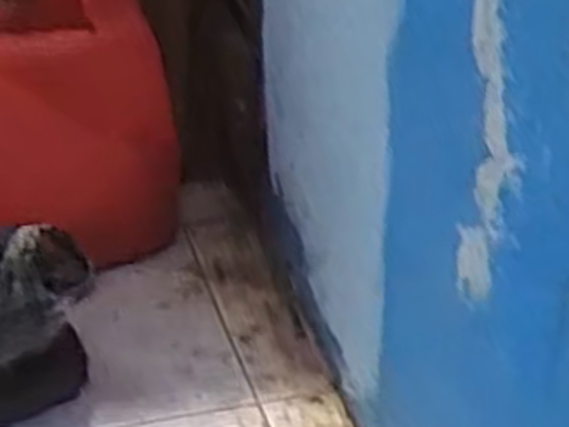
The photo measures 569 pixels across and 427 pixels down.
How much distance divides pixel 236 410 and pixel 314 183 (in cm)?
31.5

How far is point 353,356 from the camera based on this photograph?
1246 millimetres

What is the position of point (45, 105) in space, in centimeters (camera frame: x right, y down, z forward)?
(-27.3, -12.5, 136.4)

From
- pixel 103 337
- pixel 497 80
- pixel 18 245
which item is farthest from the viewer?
pixel 103 337

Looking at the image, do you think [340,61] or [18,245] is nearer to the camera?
[18,245]

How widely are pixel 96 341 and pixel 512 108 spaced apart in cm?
83.0

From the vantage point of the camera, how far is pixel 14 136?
142.6 centimetres

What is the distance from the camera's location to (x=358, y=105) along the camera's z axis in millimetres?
1289

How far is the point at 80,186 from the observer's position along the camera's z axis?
1.465 metres

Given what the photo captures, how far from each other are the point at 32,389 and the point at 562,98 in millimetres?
687

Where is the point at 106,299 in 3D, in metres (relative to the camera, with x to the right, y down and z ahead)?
(-0.229, 0.112, 1.520)

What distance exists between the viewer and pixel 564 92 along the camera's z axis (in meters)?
0.697

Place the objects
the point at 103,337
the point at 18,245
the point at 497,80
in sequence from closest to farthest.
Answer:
the point at 497,80
the point at 18,245
the point at 103,337

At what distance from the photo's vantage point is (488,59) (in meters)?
0.774

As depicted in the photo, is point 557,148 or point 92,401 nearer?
point 557,148

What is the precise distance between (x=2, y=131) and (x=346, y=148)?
413 mm

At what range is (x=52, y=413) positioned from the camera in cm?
125.8

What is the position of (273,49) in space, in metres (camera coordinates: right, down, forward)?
(-0.014, -0.213, 1.492)

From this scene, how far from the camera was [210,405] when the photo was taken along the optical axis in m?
1.237

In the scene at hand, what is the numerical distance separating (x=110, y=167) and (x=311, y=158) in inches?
9.89

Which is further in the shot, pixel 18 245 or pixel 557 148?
pixel 18 245

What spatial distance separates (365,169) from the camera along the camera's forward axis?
4.319 ft

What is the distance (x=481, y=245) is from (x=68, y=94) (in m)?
0.660
